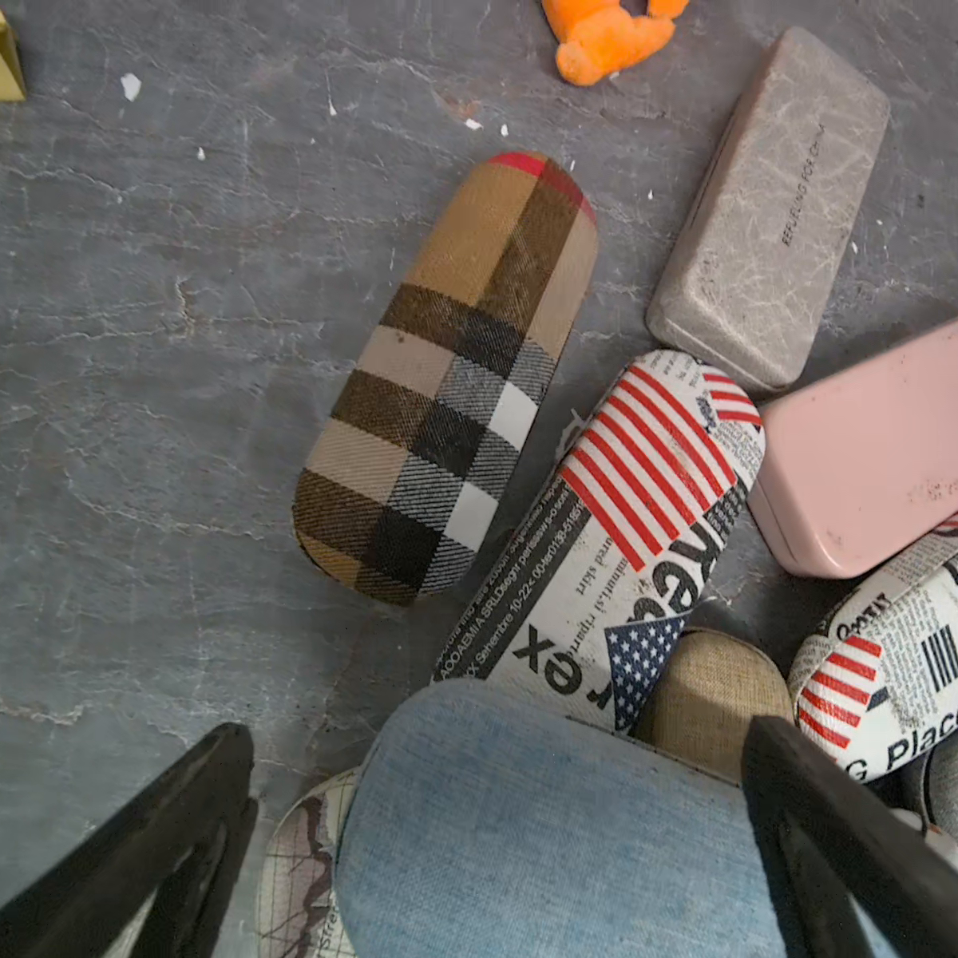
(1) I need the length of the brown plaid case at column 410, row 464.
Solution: ~15.8 cm
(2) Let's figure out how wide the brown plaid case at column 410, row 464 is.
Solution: ~5.8 cm
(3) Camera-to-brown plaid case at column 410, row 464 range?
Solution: ~16.0 cm
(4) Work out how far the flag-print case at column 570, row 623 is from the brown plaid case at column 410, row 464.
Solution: ~6.7 cm
